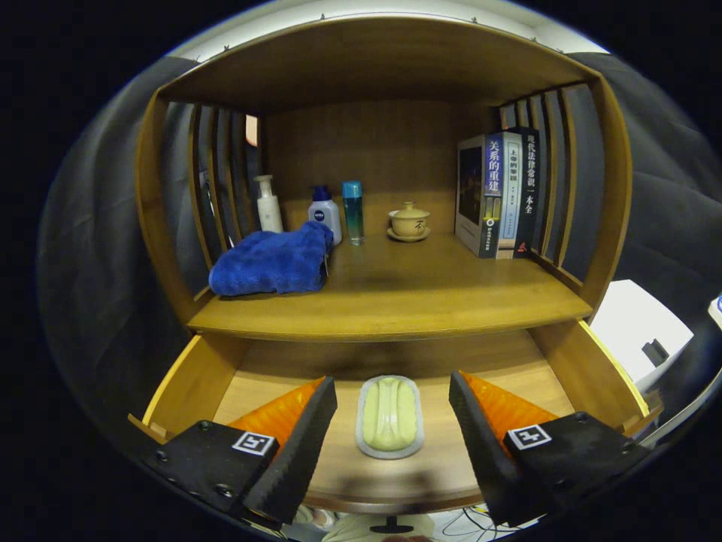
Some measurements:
**Question:** How far away does the blue towel at (271,263) sit from the point where this was shot? Reply in plain English.
**Answer:** Roughly 29.6 cm.

**Question:** Looking from the camera, how much further away is the surface at (386,164) than the surface at (244,178)? Reply in plain English.
**Answer:** Roughly 6.1 cm.

**Question:** Need the closer of the surface at (289,241) and the soap dish at (389,416) to the camera. Reply in plain English.
**Answer:** The soap dish at (389,416) is closer.

**Question:** Which sits in front relative to the camera, the surface at (514,271) or the surface at (289,432)? Reply in plain English.
**Answer:** Pretty sure it's the surface at (289,432).

